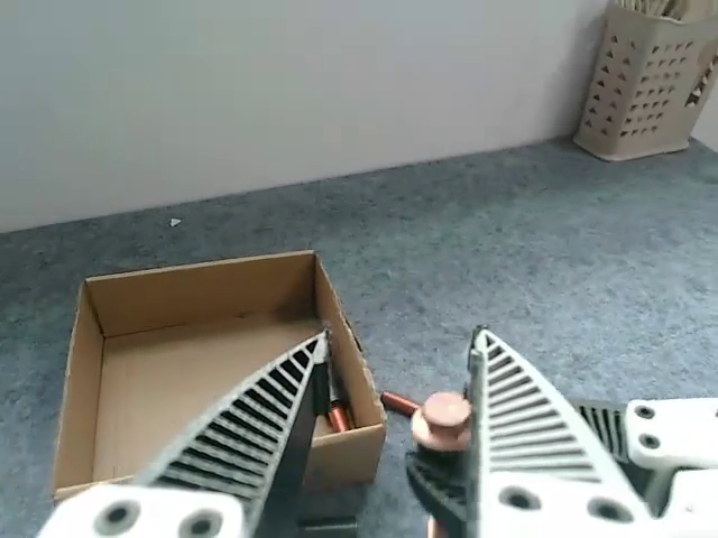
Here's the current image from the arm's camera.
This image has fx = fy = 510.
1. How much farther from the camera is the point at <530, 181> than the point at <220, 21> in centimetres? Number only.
15.7
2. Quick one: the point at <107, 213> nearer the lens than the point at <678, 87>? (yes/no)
yes
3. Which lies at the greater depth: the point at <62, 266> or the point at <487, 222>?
point at <487, 222>
